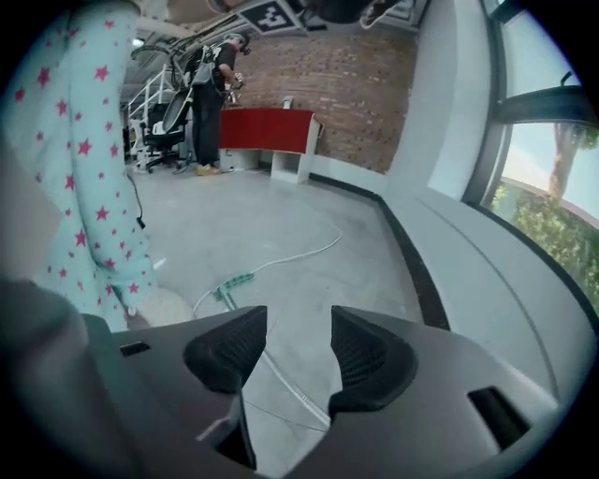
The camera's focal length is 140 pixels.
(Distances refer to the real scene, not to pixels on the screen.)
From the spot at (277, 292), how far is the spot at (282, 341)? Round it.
roughly 14 centimeters

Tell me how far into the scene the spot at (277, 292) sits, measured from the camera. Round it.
Close to 39 centimeters.

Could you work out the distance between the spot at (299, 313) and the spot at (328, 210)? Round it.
They're about 79 centimeters apart.

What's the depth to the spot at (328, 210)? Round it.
Its depth is about 100 centimeters.

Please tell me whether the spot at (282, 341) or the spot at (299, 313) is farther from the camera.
I think the spot at (299, 313).

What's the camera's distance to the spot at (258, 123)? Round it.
Its depth is about 136 centimeters.

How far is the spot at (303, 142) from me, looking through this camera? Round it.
Around 131 centimeters.

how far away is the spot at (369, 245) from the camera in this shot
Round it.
I'd estimate 69 centimeters.

